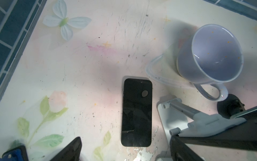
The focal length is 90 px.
1. In the approach direction, what's the distance between the fingertips and the lilac mug at (211, 55)?
about 7.0 inches
2. sideways and vertical correction to aim the gripper at the lilac mug at (211, 55)?
right: 8.9 inches, then up: 2.1 inches
3. Does the black phone at (137, 111) lie on the left-hand or right-hand side of the gripper?
right
4. Along the line the hand is pointing, how far ahead of the fingertips does the black phone at (137, 111) lie?
about 4.4 inches
